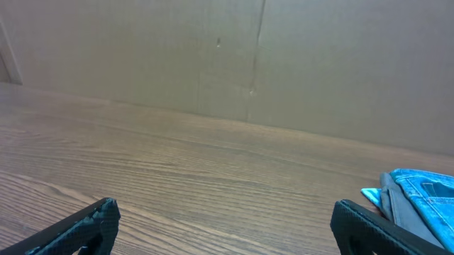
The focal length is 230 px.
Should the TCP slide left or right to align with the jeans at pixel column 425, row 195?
right
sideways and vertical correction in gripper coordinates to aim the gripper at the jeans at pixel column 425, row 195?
right by 28.2 cm and down by 15.1 cm
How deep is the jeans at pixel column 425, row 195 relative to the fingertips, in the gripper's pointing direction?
roughly 18.3 cm
